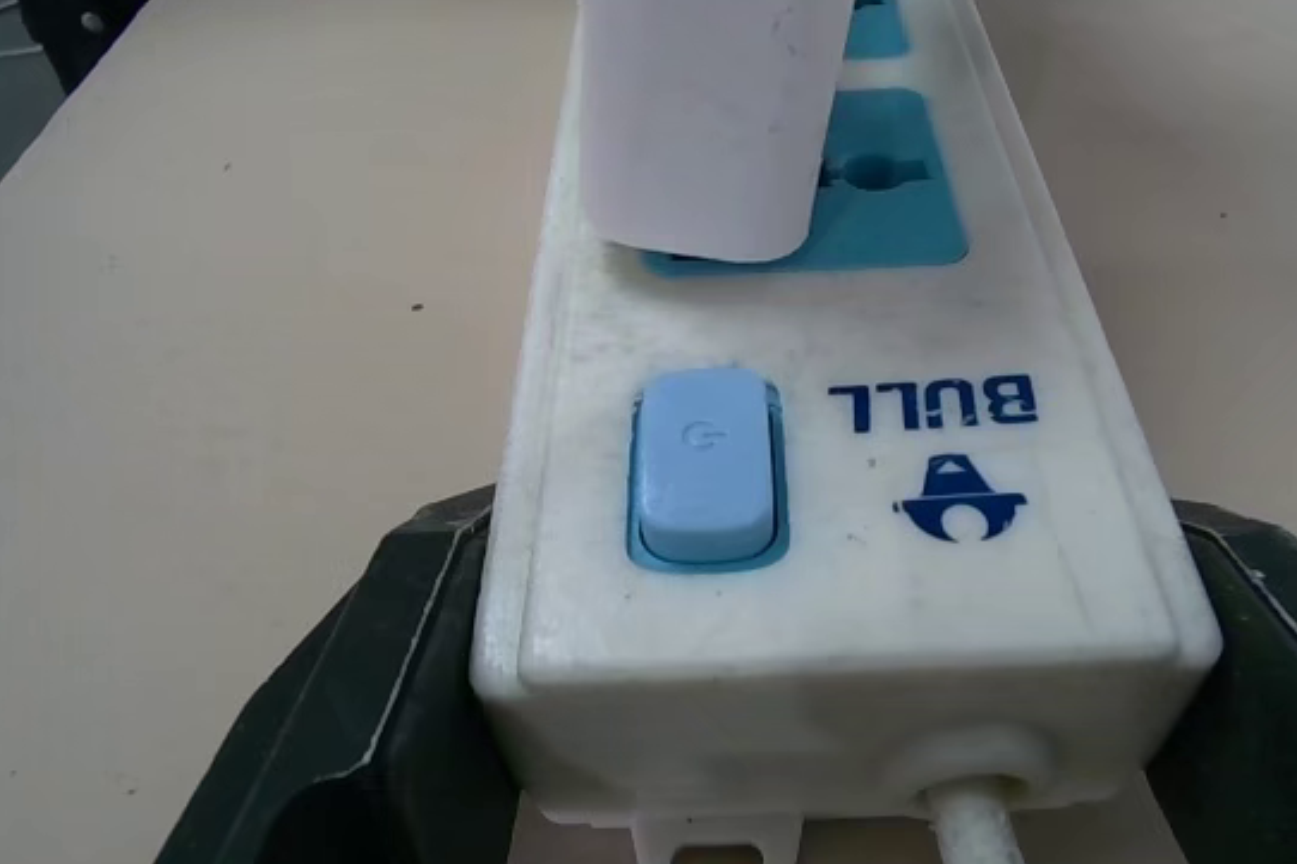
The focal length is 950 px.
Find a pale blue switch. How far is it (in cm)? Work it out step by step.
Location: (707, 508)
Endpoints: (636, 469), (772, 462)
Apparent size = √((772 - 636)² + (469 - 462)²) = 136 px
Real size ≈ 1.1 cm
Depth = focal length × real size / apparent size = 950 × 1.1 / 136 = 7.7 cm
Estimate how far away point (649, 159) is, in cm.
8.5
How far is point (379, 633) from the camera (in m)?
0.068
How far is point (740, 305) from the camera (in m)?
0.091
